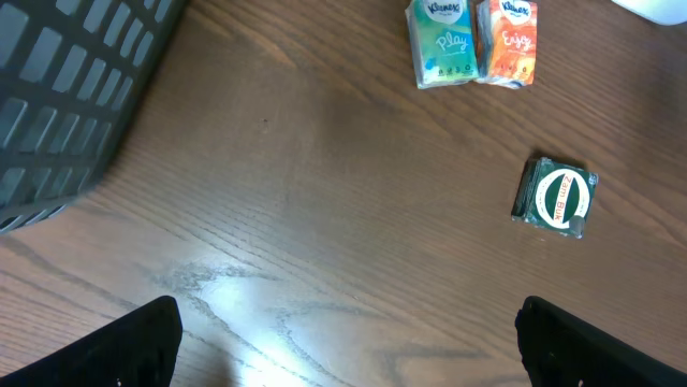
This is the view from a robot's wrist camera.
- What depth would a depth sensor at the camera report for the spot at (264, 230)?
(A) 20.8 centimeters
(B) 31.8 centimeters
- B
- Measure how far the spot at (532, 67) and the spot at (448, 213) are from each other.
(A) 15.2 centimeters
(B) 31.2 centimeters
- A
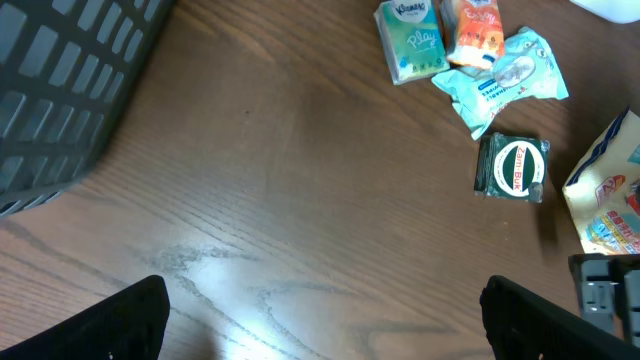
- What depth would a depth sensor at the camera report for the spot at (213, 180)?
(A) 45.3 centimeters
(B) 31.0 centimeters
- B
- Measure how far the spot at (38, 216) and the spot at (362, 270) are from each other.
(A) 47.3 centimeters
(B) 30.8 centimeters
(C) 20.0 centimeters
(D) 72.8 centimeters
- B
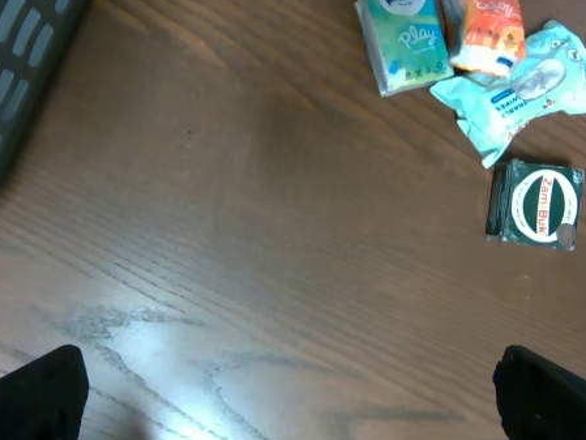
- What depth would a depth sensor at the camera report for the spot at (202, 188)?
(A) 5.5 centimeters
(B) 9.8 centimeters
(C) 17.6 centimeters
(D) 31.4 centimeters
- D
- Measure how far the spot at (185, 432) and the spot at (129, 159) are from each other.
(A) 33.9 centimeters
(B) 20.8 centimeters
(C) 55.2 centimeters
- B
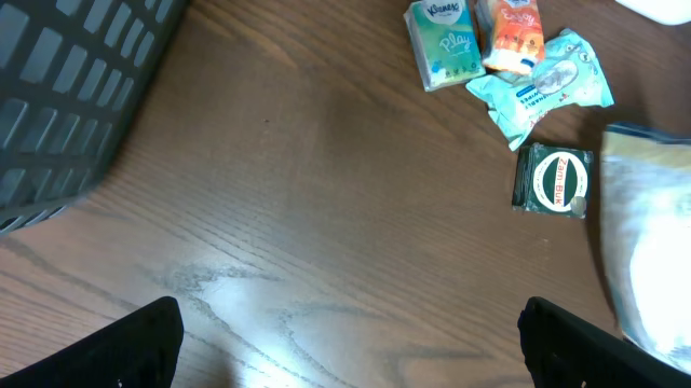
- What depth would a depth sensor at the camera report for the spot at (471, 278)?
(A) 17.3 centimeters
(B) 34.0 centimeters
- B
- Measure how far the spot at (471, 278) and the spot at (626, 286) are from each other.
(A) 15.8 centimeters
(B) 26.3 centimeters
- A
